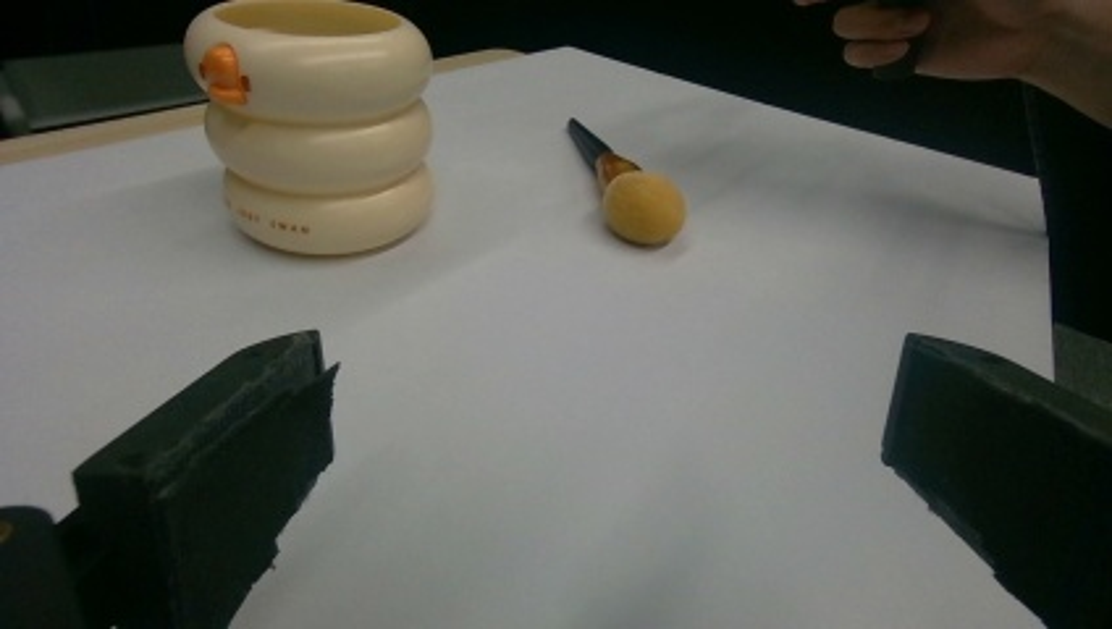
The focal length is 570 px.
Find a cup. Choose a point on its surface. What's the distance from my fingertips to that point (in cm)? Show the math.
Where the fingertips would meet: pixel (604, 352), depth ≈ 11.4 cm
Cup: pixel (310, 69), depth ≈ 22.4 cm
Ahead = object depth − fingertip depth = 22.4 − 11.4 = 11.0 cm
Right of the fingertips ≈ -10.7 cm
Down from the fingertips ≈ -10.5 cm
Straight-line distance = √(ahead² + right² + down²) = √(11.0² + (-10.7)² + (-10.5)²) = 18.6 cm
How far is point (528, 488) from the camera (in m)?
0.190
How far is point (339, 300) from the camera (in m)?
0.255
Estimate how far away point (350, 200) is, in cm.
26.2
